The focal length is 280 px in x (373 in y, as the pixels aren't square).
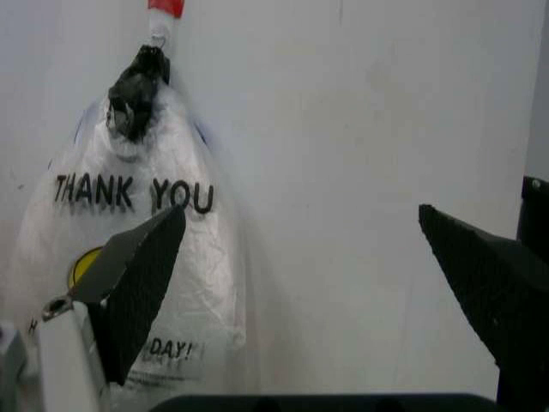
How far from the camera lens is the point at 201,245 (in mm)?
348

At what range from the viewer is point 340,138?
38.3cm

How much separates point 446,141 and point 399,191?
7.7 centimetres

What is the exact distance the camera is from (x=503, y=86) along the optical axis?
1.153 feet

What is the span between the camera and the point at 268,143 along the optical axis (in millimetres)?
397

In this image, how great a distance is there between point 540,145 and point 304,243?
12.37 inches

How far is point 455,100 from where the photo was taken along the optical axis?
0.360 meters

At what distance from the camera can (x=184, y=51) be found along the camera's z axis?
16.34 inches

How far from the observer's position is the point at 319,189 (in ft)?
1.272

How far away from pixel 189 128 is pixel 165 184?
66 millimetres

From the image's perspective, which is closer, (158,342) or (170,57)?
(158,342)

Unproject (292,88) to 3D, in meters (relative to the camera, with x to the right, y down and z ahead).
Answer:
(0.031, -0.125, 0.391)

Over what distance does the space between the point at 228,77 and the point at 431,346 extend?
395 millimetres

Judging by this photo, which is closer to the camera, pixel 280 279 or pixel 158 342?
pixel 158 342

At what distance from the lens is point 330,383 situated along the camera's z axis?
38.7 centimetres

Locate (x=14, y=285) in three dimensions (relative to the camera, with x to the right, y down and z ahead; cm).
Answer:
(-34.8, 7.9, 37.8)

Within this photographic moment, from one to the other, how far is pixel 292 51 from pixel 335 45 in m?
0.060

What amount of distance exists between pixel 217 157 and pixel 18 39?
37.6 centimetres

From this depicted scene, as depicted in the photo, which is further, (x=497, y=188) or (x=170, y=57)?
(x=170, y=57)

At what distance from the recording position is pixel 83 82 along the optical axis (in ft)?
1.450

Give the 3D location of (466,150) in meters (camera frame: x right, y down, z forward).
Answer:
(0.256, -0.056, 0.359)
